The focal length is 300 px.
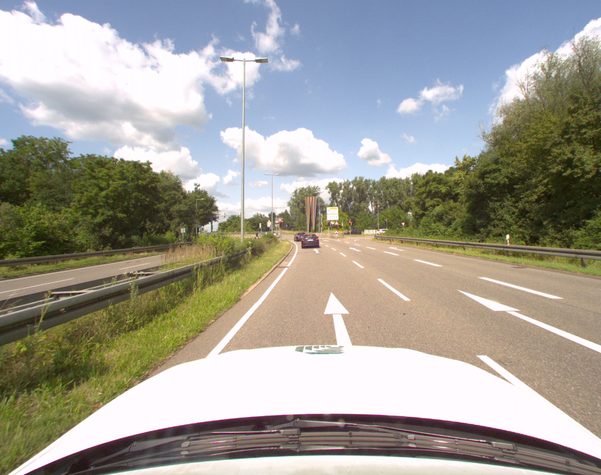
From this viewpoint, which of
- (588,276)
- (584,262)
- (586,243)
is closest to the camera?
(588,276)

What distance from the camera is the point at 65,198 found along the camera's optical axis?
42.5 m

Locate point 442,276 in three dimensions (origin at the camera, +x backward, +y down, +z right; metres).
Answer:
(-9.46, 1.26, 4.63)

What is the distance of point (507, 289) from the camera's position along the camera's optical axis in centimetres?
733

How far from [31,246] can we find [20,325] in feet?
68.8

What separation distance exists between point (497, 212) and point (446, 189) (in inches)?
924

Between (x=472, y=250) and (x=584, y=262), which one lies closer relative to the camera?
(x=584, y=262)

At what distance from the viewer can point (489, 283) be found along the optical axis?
8.32m

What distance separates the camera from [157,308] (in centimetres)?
570

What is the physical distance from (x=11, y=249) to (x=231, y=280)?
1994cm

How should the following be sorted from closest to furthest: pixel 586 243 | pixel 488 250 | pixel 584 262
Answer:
pixel 584 262, pixel 586 243, pixel 488 250

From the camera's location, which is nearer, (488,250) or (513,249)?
(513,249)

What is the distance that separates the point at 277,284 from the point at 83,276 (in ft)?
30.5

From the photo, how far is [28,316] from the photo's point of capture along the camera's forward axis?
3334 mm

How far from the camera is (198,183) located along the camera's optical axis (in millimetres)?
66154

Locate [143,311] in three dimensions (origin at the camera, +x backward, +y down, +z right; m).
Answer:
(-5.32, 1.26, -2.70)

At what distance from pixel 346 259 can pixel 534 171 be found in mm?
13792

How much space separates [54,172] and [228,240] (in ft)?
166

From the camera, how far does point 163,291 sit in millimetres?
6532

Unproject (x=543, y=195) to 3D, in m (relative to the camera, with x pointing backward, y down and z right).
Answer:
(-16.75, -2.42, 14.30)

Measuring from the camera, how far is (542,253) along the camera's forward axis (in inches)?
465

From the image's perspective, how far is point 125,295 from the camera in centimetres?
499

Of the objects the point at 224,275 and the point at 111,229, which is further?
the point at 111,229
